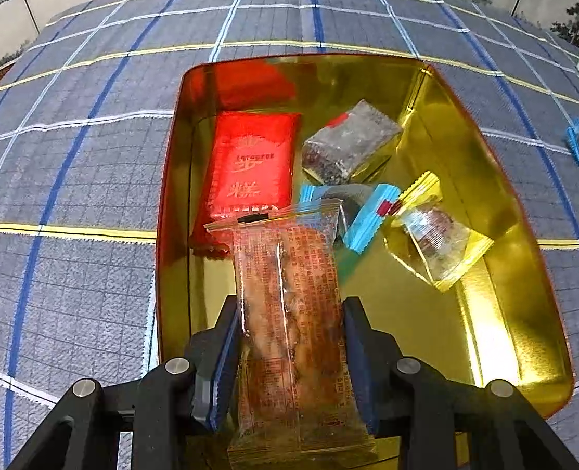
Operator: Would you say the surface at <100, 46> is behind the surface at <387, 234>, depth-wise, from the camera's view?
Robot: Yes.
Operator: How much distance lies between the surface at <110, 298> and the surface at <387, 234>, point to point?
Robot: 0.165 meters.
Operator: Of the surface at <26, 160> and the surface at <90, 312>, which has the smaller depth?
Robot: The surface at <90, 312>.
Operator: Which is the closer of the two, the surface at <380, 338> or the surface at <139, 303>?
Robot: The surface at <380, 338>.
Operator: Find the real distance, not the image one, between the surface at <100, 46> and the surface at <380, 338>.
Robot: 0.429 meters.
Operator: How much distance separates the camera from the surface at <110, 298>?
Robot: 0.161 meters.
